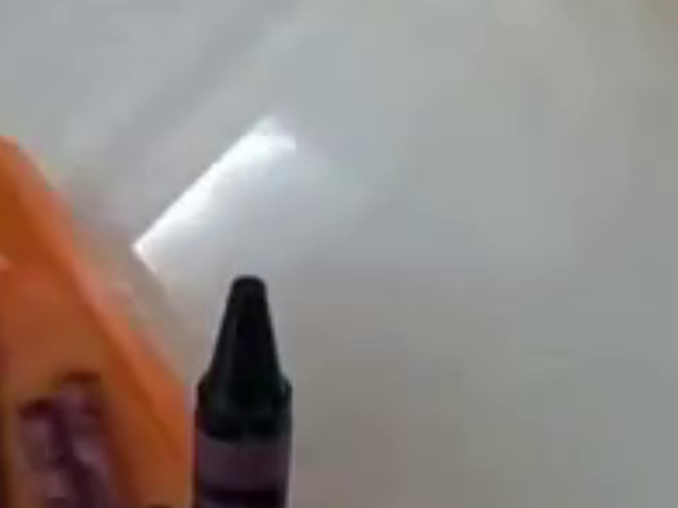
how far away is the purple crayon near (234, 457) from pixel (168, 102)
167 mm
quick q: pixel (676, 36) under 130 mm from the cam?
No
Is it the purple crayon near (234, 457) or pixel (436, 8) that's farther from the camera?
Pixel (436, 8)
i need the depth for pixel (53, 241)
188 mm
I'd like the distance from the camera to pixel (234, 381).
90 mm
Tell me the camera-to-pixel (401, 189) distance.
248 mm
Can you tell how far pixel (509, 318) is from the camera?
246 mm
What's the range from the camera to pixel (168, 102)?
247 mm
